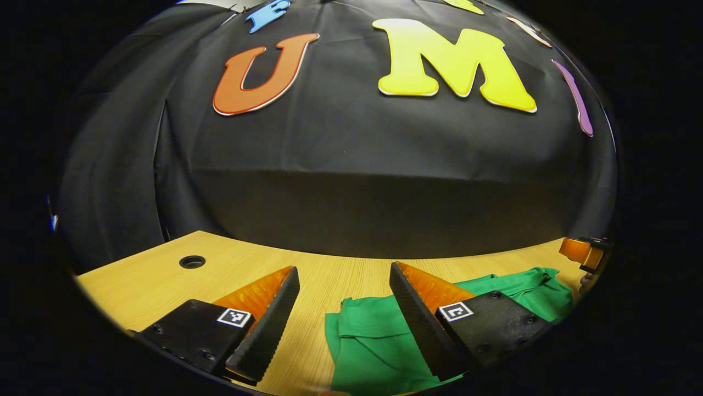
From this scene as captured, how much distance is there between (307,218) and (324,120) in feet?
0.638

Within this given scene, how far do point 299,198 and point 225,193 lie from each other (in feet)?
0.614

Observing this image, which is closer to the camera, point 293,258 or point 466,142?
point 466,142

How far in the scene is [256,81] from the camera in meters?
0.268

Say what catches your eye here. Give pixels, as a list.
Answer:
- green shirt (373, 341)

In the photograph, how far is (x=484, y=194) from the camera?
258mm

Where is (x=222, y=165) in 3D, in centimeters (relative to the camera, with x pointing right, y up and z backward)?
(-27.6, 8.4, -29.6)

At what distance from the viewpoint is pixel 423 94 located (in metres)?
0.233

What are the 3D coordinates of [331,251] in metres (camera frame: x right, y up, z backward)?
(-0.038, -0.109, -0.322)

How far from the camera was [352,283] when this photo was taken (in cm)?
25.3

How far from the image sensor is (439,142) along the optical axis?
0.244 m

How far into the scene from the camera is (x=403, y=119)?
0.810 feet

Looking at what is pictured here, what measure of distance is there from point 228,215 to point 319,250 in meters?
0.229

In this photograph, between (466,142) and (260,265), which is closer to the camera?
(466,142)

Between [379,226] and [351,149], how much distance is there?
154 mm

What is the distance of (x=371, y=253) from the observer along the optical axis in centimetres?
31.4

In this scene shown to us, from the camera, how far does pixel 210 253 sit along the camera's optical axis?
10.86 inches
